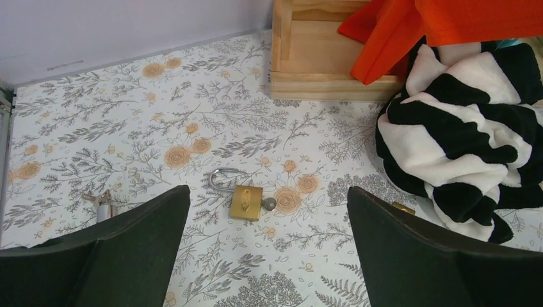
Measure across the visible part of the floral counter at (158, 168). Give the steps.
Physical span ≈ 56.9 cm
Endpoints: (8, 168), (381, 168)
Span in the image = 381 - 8 = 373 px
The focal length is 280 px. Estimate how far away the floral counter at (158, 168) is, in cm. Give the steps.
Depth = focal length × physical span / span in the image = 280 × 56.9 / 373 = 42.7 cm
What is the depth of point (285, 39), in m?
0.494
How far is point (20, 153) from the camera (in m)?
0.426
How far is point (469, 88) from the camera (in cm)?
36.4
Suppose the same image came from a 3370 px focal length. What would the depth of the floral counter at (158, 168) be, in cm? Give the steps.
Depth = focal length × physical span / span in the image = 3370 × 56.9 / 373 = 514.1 cm
